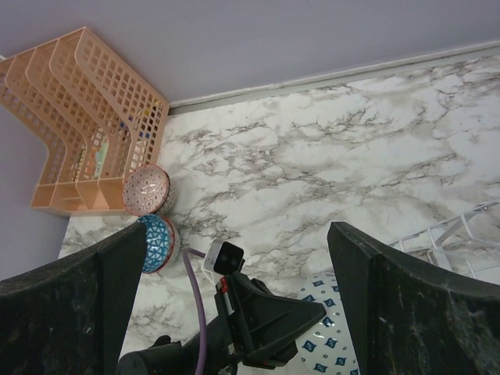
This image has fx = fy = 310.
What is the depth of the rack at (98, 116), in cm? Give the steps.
Real size ≈ 40.1 cm
Opposite edges: (64, 36), (117, 212)
Size in pixels = sqrt((117 - 64)^2 + (212 - 36)^2) = 184 px
Distance from the camera = focal length * real size / size in pixels = 310 * 40.1 / 184 = 67.6 cm
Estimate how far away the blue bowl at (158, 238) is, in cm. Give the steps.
Real size ≈ 11.0 cm
Opposite edges: (152, 214), (158, 269)
Size in pixels = sqrt((158 - 152)^2 + (269 - 214)^2) = 55 px
Distance from the camera = focal length * real size / size in pixels = 310 * 11.0 / 55 = 62.0 cm
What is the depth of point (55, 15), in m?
0.614
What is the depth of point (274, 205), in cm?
60.9
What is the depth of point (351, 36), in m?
0.571
